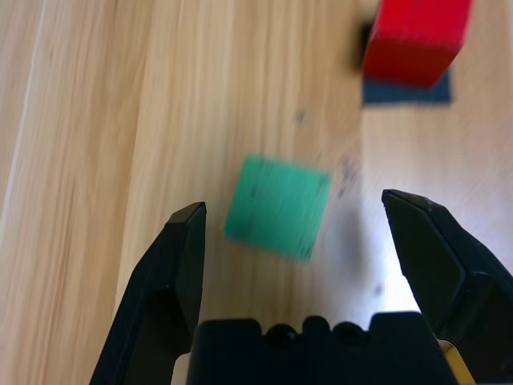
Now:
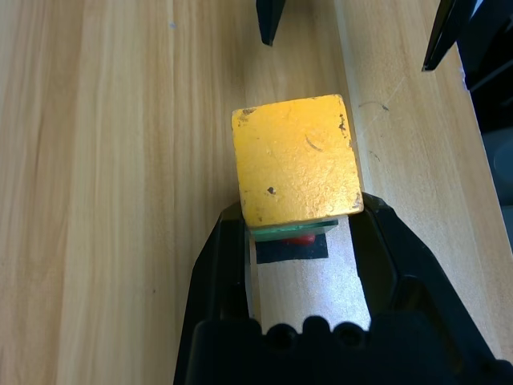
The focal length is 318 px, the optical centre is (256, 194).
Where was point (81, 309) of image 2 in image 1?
[157, 160]
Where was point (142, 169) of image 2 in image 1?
[233, 23]
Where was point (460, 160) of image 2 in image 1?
out of view
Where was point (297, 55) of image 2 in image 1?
out of view
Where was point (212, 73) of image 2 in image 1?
out of view
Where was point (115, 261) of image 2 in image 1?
[197, 114]
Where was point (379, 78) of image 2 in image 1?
out of view
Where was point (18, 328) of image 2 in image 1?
[93, 172]
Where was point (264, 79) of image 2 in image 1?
out of view
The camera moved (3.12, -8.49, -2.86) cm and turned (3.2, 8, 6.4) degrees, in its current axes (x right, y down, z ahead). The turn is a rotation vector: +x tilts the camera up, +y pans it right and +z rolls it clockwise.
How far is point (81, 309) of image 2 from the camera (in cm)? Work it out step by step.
Match in image 1: (157, 160)
Lens distortion: small
Corrected for the turn = (157, 160) rotated by (-3.2, -8, -6.4) degrees = (104, 191)
Disparity in y = 191 - 309 = -118 px
Pixels from centre = 191 - 194 = -3 px
Depth = (focal length * move down - pixels from centre * move ahead) / disparity = (318 * (-8.49) - (-3) * (-2.86)) / (-118) = (-2699.82 - 8.58) / (-118) = -2708.4 / (-118) = 23.0 cm
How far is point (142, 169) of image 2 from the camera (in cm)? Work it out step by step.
Match in image 1: (233, 23)
Lens distortion: small
Corrected for the turn = (233, 23) rotated by (-3.2, -8, -6.4) degrees = (171, 48)
Disparity in y = 48 - 169 = -121 px
Pixels from centre = 48 - 194 = -146 px
Depth = (focal length * move down - pixels from centre * move ahead) / disparity = (318 * (-8.49) - (-146) * (-2.86)) / (-121) = (-2699.82 - 417.56) / (-121) = -3117.38 / (-121) = 25.8 cm
